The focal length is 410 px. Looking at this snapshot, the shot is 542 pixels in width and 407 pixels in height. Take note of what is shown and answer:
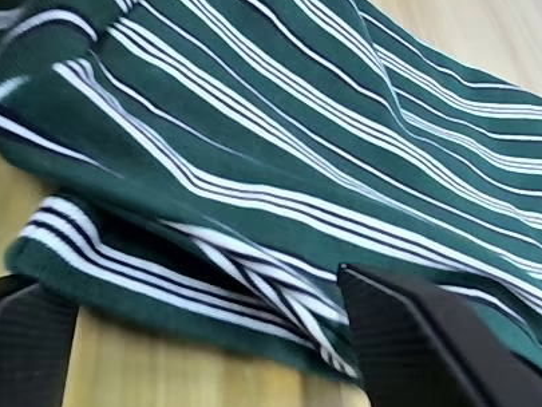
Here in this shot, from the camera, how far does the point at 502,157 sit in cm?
26.1

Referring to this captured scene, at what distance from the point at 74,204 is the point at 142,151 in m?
0.022

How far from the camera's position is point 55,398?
79mm

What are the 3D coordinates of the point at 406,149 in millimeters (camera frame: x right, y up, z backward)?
(60, 24, -199)

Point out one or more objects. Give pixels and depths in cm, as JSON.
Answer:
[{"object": "striped hem", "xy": [182, 264], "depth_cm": 10.2}]

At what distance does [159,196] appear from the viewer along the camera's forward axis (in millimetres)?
96

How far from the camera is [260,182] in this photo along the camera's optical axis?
0.423 ft

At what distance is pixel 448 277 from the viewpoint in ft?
0.530

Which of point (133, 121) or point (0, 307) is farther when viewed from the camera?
point (133, 121)

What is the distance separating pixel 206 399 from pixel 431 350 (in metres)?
0.059

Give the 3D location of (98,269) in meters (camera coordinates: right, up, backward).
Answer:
(-0.039, -0.015, -0.088)

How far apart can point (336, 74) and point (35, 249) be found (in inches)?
6.01

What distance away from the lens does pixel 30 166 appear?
3.55 inches

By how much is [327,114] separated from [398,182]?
0.043 meters

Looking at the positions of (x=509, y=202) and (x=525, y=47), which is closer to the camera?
(x=509, y=202)

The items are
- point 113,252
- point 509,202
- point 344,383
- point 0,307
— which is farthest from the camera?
point 509,202

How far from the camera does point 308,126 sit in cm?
17.0

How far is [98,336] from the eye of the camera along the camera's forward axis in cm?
8.8
